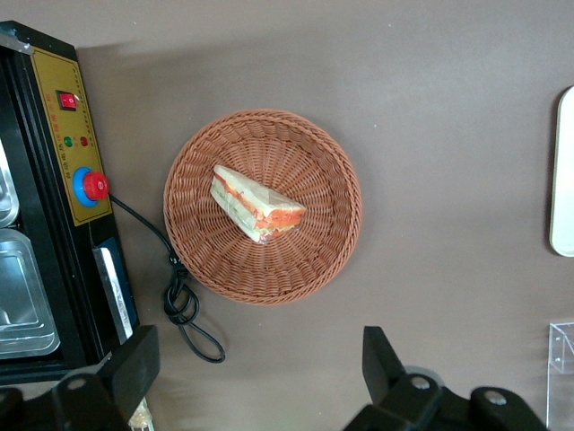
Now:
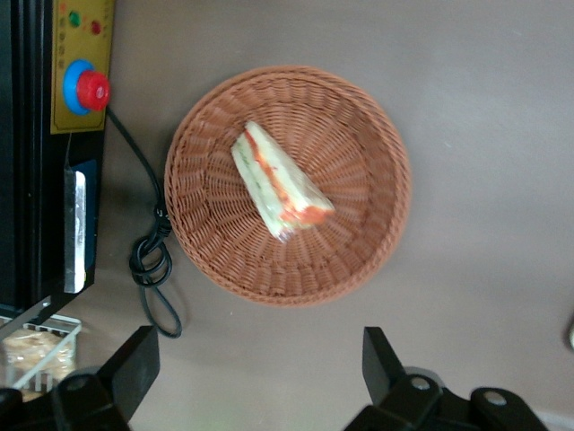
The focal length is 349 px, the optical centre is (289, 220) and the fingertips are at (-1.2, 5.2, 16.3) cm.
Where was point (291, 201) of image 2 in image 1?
[259, 211]
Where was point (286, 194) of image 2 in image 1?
[254, 207]
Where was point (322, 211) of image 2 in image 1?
[290, 212]
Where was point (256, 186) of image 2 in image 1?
[234, 210]
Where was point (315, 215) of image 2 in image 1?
[285, 216]
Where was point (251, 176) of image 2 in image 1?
[228, 205]
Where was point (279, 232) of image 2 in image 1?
[260, 238]
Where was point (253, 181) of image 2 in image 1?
[230, 208]
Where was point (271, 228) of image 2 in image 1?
[253, 237]
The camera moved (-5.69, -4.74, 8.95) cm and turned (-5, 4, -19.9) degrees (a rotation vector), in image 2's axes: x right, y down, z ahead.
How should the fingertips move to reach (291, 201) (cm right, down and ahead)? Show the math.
In image 1: (259, 211)
Lens distortion: small
With the camera's turn undone = (259, 211) rotated by (5, -4, 19.9) degrees = (245, 167)
Parallax in x = 245 − 291 = -46 px
Pixels from centre = 245 − 289 = -44 px
Depth = (focal length × move right − pixels from centre × move ahead) / parallax = (349 × (-5.69) − (-44) × 8.95) / (-46) = (-1985.81 − (-393.8)) / (-46) = -1592.01 / (-46) = 34.6 cm
Right of the camera = (x − centre x) × depth / focal length = (291 − 289) × 34.6 / 349 = 0.2 cm
Down from the camera = (y − centre y) × depth / focal length = (201 − 220) × 34.6 / 349 = -1.9 cm
From the fingertips = (right, down, depth) − fingertips = (0.2, -1.9, 34.6) − (-1.2, 5.2, 16.3) = (1.4, -7.1, 18.3) cm
Between the fingers? no
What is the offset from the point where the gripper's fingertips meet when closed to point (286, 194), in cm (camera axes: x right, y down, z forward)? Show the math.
In image 1: (254, 207)
Lens distortion: small
With the camera's turn undone = (254, 207) rotated by (5, -4, 19.9) degrees = (241, 161)
Parallax in x = 241 − 286 = -45 px
Pixels from centre = 241 − 289 = -48 px
Depth = (focal length × move right − pixels from centre × move ahead) / parallax = (349 × (-5.69) − (-48) × 8.95) / (-45) = (-1985.81 − (-429.6)) / (-45) = -1556.21 / (-45) = 34.6 cm
Right of the camera = (x − centre x) × depth / focal length = (286 − 289) × 34.6 / 349 = -0.3 cm
Down from the camera = (y − centre y) × depth / focal length = (194 − 220) × 34.6 / 349 = -2.6 cm
From the fingertips = (right, down, depth) − fingertips = (-0.3, -2.6, 34.6) − (-1.2, 5.2, 16.3) = (0.9, -7.8, 18.3) cm
Between the fingers? no
